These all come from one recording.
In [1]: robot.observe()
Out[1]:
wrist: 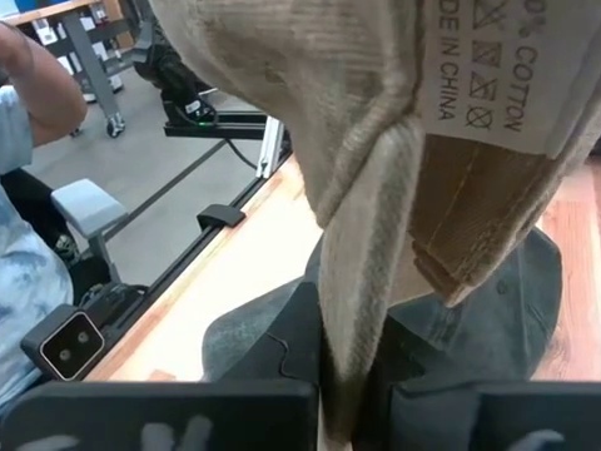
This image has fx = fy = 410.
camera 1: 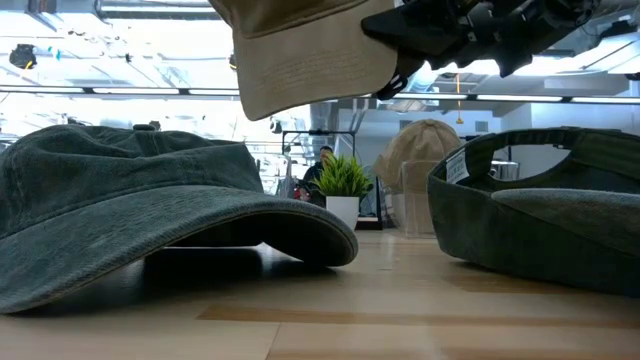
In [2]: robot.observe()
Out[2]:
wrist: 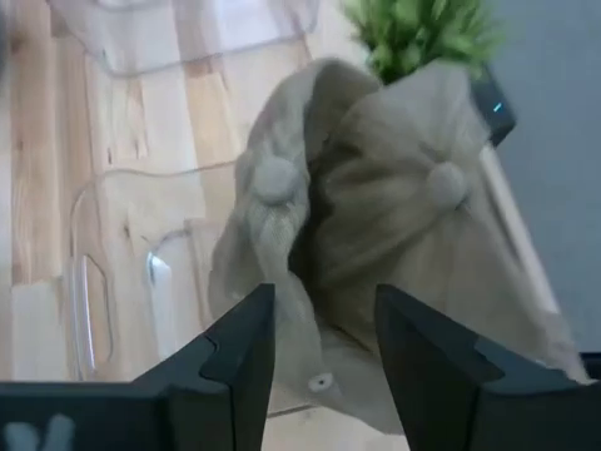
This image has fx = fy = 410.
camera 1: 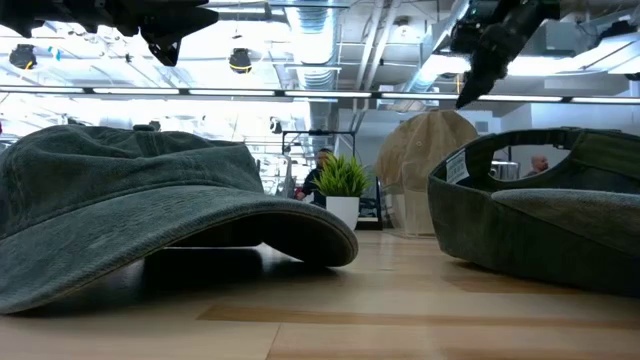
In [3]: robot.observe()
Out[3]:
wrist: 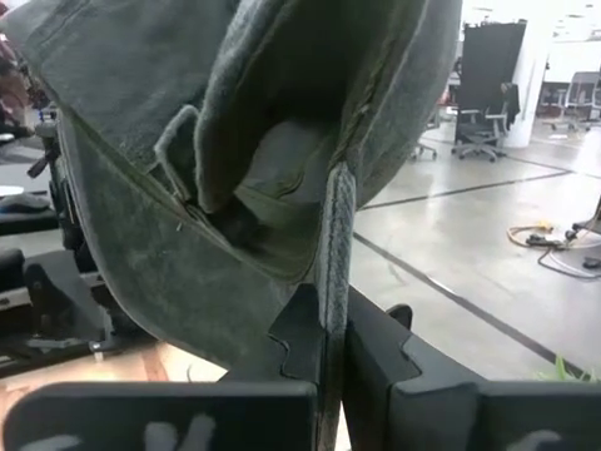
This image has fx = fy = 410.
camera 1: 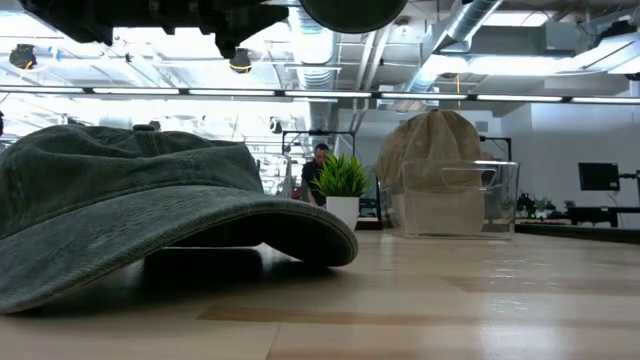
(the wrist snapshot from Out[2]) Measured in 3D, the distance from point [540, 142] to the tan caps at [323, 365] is 4.9 ft.
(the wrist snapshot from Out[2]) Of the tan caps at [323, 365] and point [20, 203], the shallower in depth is the tan caps at [323, 365].
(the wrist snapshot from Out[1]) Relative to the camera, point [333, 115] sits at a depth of 0.2 ft.
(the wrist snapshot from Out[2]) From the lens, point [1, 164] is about 1.2 ft away.
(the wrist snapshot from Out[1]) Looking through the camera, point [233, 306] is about 1.2 ft away.
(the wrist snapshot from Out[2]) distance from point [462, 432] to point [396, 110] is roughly 0.5 ft
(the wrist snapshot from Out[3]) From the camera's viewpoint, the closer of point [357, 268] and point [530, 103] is point [357, 268].
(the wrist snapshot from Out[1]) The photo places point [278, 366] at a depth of 0.2 ft.
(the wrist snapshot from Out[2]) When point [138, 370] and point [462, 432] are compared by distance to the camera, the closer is point [462, 432].
